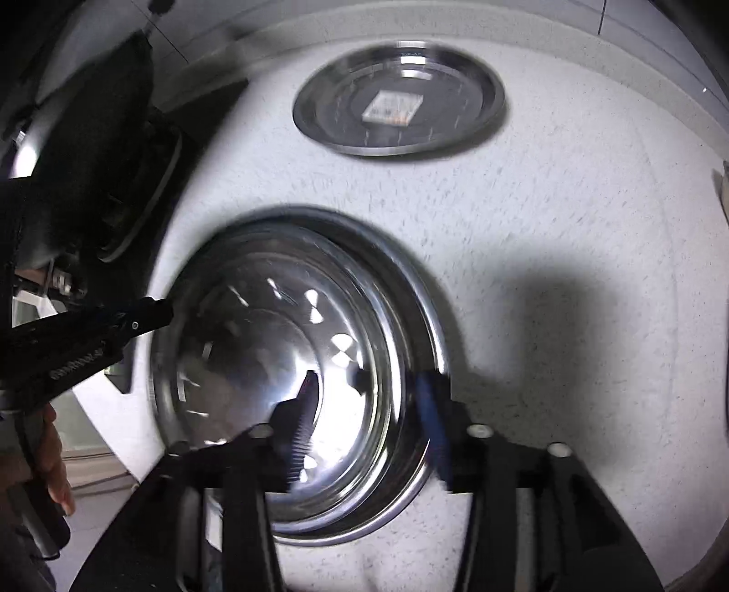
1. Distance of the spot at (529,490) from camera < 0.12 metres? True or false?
True
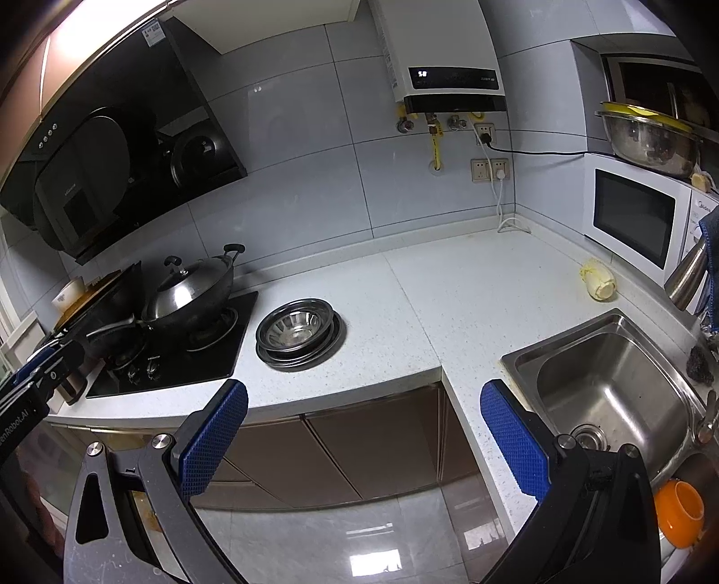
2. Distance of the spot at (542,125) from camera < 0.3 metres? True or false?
False
